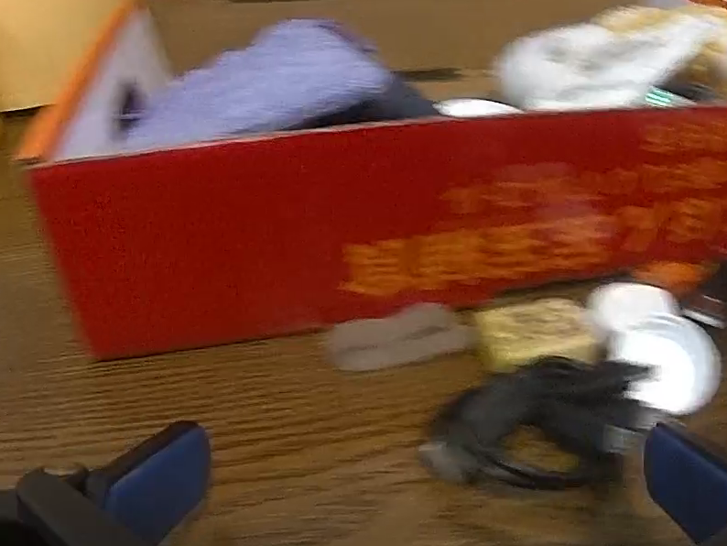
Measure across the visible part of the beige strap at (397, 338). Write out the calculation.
True span ≈ 4.5 cm
Edge pixels: (326, 356), (465, 322)
Span in the image = √((465 − 326)² + (356 − 322)²) = 143 px
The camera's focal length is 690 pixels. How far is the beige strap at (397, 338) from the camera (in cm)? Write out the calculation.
Distance = focal length × true span ÷ span in the image = 690 × 4.5 ÷ 143 = 21.7 cm
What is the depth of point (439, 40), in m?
0.40
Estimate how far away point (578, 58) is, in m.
0.32
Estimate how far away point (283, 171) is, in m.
0.18
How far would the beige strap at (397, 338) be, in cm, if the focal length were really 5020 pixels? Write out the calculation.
Distance = focal length × true span ÷ span in the image = 5020 × 4.5 ÷ 143 = 158.0 cm
